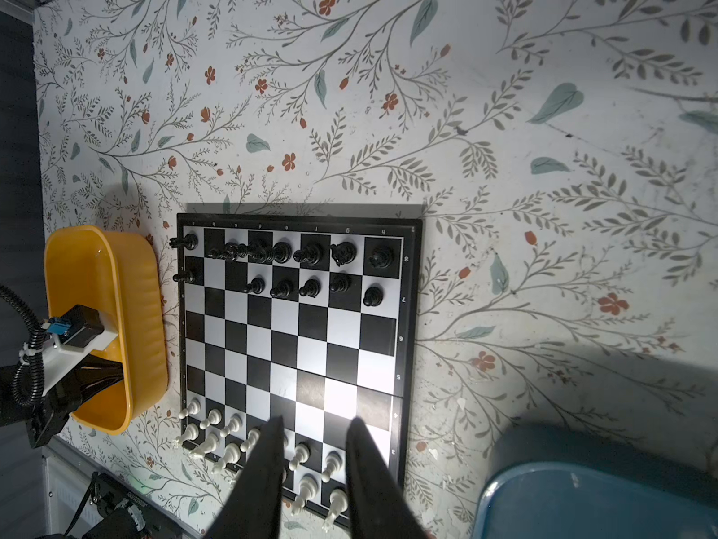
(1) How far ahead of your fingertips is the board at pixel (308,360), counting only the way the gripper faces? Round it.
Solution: 16 centimeters
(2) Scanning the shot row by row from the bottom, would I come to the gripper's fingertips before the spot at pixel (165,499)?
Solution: no
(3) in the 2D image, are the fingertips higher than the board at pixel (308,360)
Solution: no
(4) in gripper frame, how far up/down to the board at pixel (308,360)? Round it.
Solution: down by 13 centimeters
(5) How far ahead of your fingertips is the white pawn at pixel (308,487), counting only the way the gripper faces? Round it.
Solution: 11 centimeters
